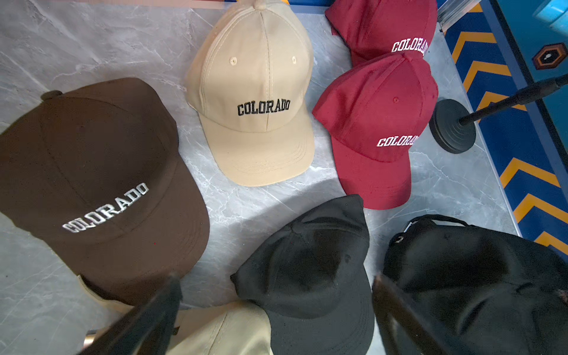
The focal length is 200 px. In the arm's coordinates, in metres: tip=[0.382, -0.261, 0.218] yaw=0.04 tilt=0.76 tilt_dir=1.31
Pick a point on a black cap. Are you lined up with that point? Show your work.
Black cap: at (302, 276)
Spot straight below the gripper: (239, 248)
Gap right in the picture ≈ 0.065 m
Gap up in the picture ≈ -0.025 m
Picture right, in the arm's axes = (cos(yaw), sin(yaw)) = (cos(0.04), sin(0.04)) = (0.999, 0.040)
Picture up, in the arm's axes = (-sin(yaw), cos(yaw)) = (-0.040, 0.999)
Move = gap right * picture right + gap up * picture up = 0.065 * (0.999, 0.040) + (-0.025) * (-0.040, 0.999) = (0.066, -0.022) m
Goal = tip + move = (0.382, -0.261) + (0.066, -0.022) = (0.448, -0.283) m
Distance to move = sqrt(0.066^2 + (-0.022)^2) = 0.070 m
Lined up (within 0.02 m)? 0.070 >= 0.02, so no
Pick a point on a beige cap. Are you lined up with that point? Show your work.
Beige cap: at (247, 80)
Spot straight below the gripper: (239, 248)
Gap right in the picture ≈ -0.006 m, after correcting for the viewing angle (in raw pixels, the point is right of the landing spot)
Gap up in the picture ≈ 0.191 m
Picture right, in the arm's axes = (cos(yaw), sin(yaw)) = (cos(0.04), sin(0.04)) = (0.999, 0.040)
Picture up, in the arm's axes = (-sin(yaw), cos(yaw)) = (-0.040, 0.999)
Move = gap right * picture right + gap up * picture up = -0.006 * (0.999, 0.040) + 0.191 * (-0.040, 0.999) = (-0.014, 0.191) m
Goal = tip + move = (0.382, -0.261) + (-0.014, 0.191) = (0.368, -0.070) m
Distance to move = sqrt((-0.014)^2 + 0.191^2) = 0.192 m
Lined up (within 0.02 m)? 0.192 >= 0.02, so no
